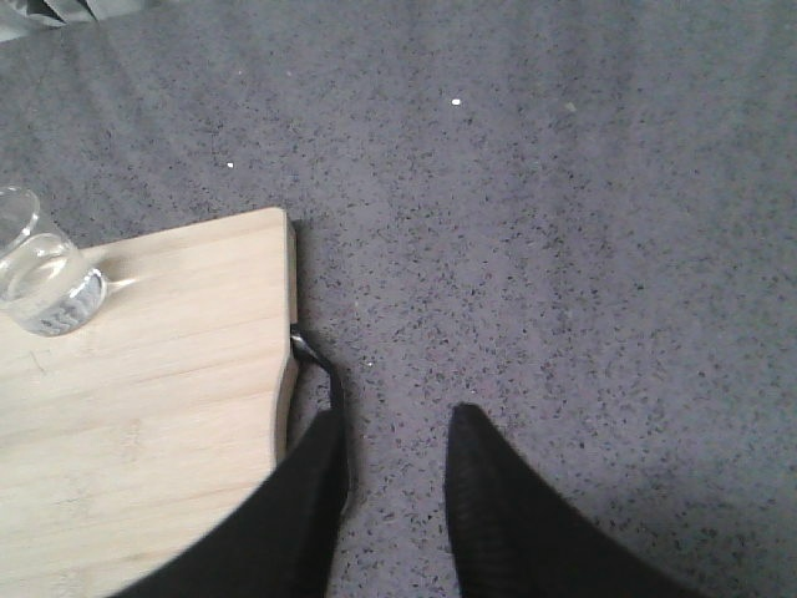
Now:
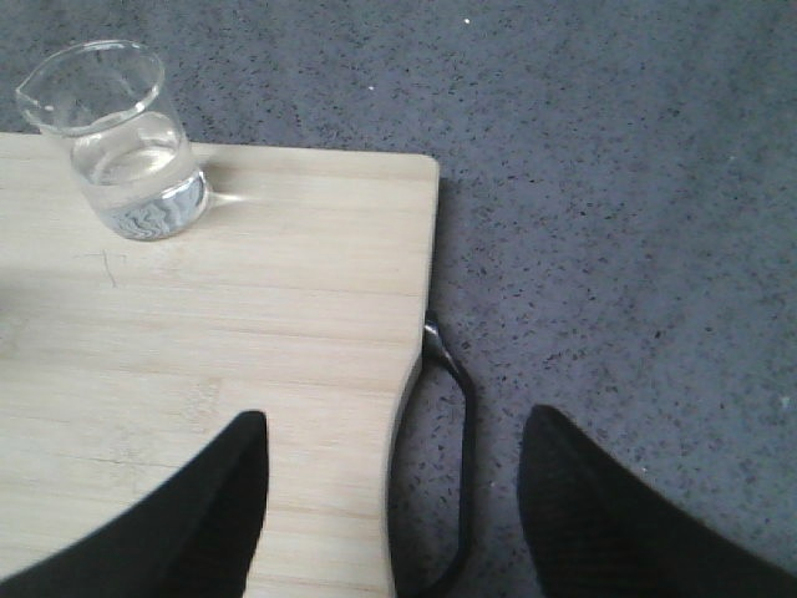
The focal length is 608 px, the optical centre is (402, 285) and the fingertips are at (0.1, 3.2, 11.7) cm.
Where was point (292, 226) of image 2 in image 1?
[176, 290]
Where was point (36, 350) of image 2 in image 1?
out of view
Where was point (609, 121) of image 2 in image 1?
[420, 141]
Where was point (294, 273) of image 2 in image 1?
[184, 325]
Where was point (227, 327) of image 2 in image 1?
[137, 380]
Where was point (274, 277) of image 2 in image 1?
[168, 332]
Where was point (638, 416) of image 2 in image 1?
[464, 356]
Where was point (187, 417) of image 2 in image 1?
[118, 454]
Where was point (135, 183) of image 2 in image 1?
[39, 290]
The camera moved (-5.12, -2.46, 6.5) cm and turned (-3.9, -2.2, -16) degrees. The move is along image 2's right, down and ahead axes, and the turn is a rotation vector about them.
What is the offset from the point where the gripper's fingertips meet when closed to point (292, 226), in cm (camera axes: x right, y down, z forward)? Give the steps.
Same point in image 1: (176, 290)
Lens distortion: small
With the camera's turn undone = (176, 290) rotated by (3.9, 2.2, 16) degrees = (214, 190)
Disparity in x = 214 - 292 = -78 px
Pixels from centre = 214 - 402 = -188 px
Depth = (focal length * move right - pixels from centre * move ahead) / disparity = (608 * (-5.12) - (-188) * 6.5) / (-78) = (-3112.96 - (-1222)) / (-78) = -1890.96 / (-78) = 24.2 cm
Right of the camera = (x - centre x) * depth / focal length = (292 - 402) * 24.2 / 608 = -4.4 cm
Down from the camera = (y - centre y) * depth / focal length = (226 - 285) * 24.2 / 608 = -2.3 cm
Offset = (right, down, depth) - fingertips = (-4.4, -2.3, 24.2) - (0.1, 3.2, 11.7) = (-4.5, -5.5, 12.5) cm
If I closed now, would that point be between the fingertips? no
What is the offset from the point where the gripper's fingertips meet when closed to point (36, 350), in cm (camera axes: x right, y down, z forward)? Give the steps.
Same point in image 1: out of view, so can't triangulate
Depth by eye ≈ 22.0 cm
Right of the camera ≈ -13.1 cm
Down from the camera ≈ 2.3 cm
Offset = (right, down, depth) - fingertips = (-13.1, 2.3, 22.0) - (0.1, 3.2, 11.7) = (-13.2, -0.9, 10.3) cm
If I closed now, would that point be between the fingertips? no
